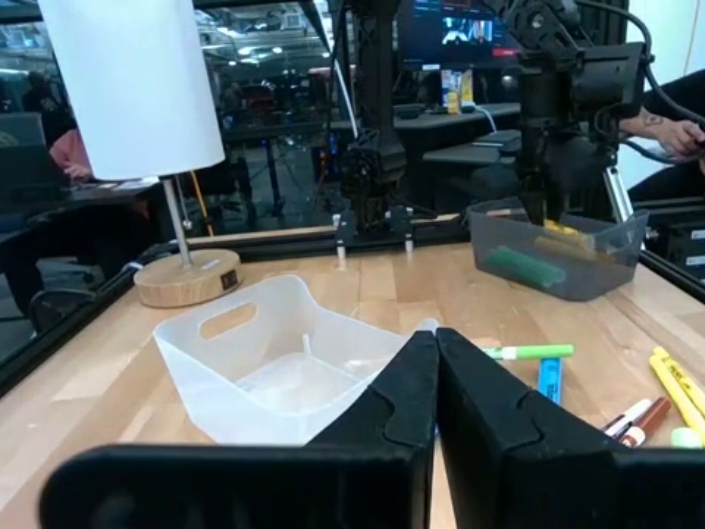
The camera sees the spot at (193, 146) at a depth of 0.585 meters.
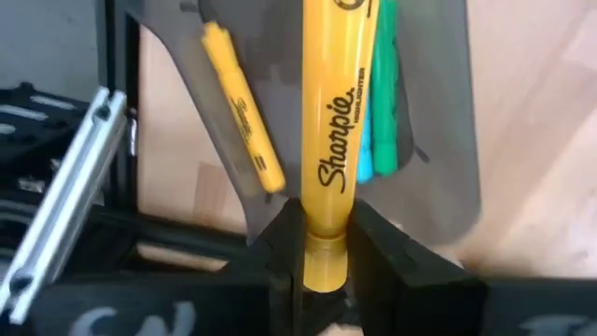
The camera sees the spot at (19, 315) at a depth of 0.167 meters.
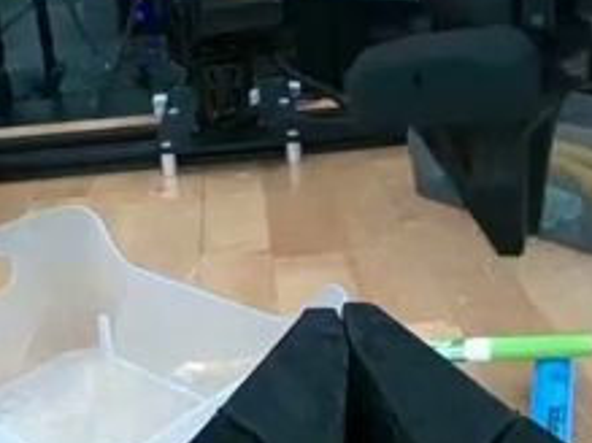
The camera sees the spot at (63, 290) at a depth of 0.456 meters.
